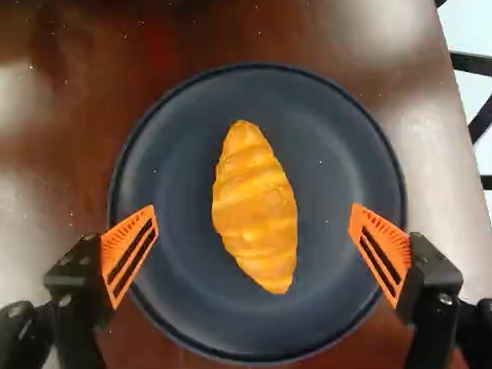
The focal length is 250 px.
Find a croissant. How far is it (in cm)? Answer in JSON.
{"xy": [255, 208], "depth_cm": 18.0}
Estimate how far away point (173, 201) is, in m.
0.22
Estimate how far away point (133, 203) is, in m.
0.21
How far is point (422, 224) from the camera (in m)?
0.24
